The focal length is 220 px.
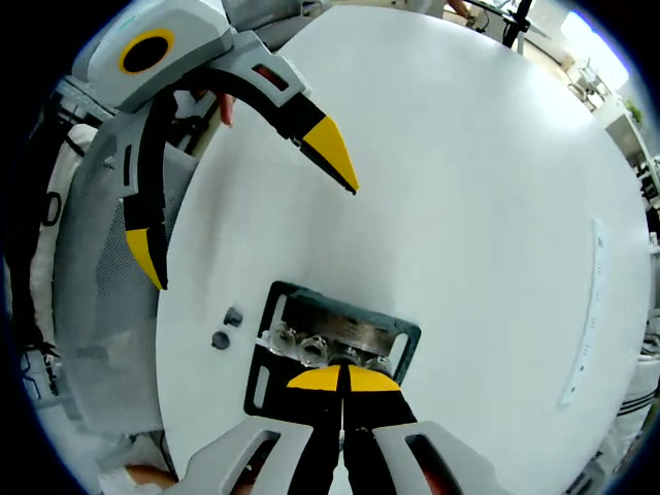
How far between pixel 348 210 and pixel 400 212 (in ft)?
0.157

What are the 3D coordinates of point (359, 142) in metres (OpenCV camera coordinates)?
(0.019, -0.122, 0.200)

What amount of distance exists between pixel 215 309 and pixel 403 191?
22.2cm

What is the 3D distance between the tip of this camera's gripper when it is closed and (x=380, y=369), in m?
0.022

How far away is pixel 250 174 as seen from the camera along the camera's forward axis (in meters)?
0.208

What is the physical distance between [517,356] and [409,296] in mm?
151

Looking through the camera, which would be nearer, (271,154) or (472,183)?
(472,183)

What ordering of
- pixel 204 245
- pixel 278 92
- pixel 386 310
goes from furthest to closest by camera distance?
pixel 204 245
pixel 386 310
pixel 278 92

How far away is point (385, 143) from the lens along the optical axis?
19.8 cm

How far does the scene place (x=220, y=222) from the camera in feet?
0.676

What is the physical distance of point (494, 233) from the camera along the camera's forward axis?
0.179 meters

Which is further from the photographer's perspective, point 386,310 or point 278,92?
point 386,310

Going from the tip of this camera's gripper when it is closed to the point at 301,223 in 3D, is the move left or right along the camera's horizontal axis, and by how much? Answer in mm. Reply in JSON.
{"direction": "left", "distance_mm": 40}

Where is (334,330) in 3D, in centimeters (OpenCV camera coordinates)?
(-0.4, 4.6, 14.3)

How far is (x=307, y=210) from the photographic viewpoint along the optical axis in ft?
0.648

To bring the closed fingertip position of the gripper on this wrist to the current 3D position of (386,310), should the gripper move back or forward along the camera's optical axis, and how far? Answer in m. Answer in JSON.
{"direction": "forward", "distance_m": 0.058}

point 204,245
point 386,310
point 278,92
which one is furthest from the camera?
point 204,245

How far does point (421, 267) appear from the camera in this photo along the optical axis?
0.184m

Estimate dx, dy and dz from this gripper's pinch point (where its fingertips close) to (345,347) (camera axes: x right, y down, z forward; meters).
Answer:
(0.000, -0.005, 0.015)

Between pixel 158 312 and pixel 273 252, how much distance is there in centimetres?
19.1

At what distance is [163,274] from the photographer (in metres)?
0.119

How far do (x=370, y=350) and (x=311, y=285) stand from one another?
3.13 inches

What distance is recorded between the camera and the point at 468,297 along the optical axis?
0.177 metres

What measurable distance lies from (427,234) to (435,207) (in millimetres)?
28

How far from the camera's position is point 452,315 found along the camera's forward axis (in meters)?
0.177

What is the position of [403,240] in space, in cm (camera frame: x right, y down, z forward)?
(5.6, -1.9, 18.7)

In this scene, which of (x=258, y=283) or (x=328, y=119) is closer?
(x=328, y=119)
